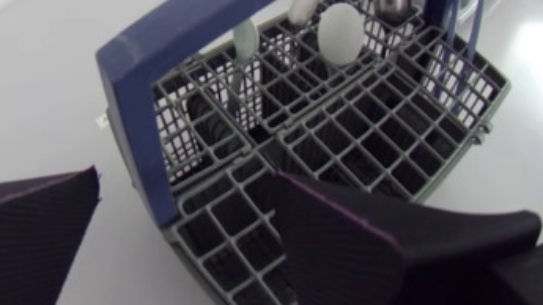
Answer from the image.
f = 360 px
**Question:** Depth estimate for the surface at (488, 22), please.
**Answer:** Depth: 41.9 cm.

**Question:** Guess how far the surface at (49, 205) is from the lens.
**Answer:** The camera is 7.2 cm from the surface at (49, 205).

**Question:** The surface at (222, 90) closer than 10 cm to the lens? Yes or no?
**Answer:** No

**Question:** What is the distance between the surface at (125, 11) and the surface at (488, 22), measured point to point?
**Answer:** Around 51.8 cm.

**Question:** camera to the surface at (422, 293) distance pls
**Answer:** It's 4.7 cm away.

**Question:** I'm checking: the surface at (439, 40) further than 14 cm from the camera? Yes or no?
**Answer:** Yes

